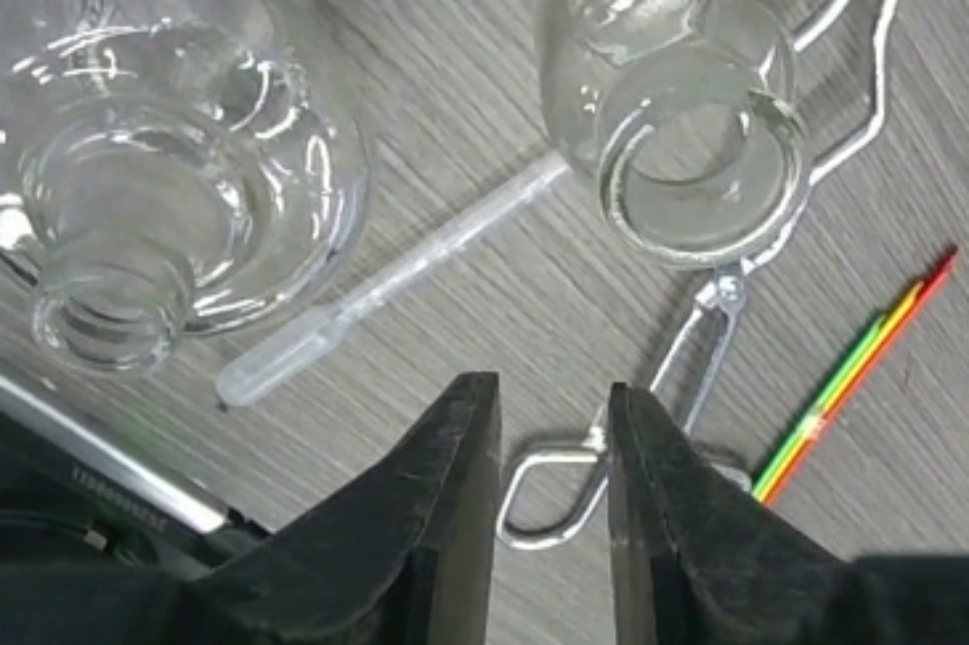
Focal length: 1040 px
After an up-down flip of the picture, where would the round flask at column 149, row 147 sit relative to the red-orange stick at column 856, row 383: right or left? left
Drawing a vertical line through the red-orange stick at column 856, row 383, how many of the smaller flask at column 670, row 107 and the red-orange stick at column 856, row 383 lie strictly to its left in the picture: none or one? one
Which of the round flask at column 149, row 147 or the red-orange stick at column 856, row 383 sits with a smaller gap to the image's lower border? the red-orange stick
If one person said the smaller flask at column 670, row 107 is left of the round flask at column 149, row 147 and another said the round flask at column 149, row 147 is left of the smaller flask at column 670, row 107, which claim would be wrong, the first claim or the second claim? the first claim
After turning the picture upside down, would the round flask at column 149, row 147 end up nearer the top edge than the red-orange stick at column 856, row 383? no
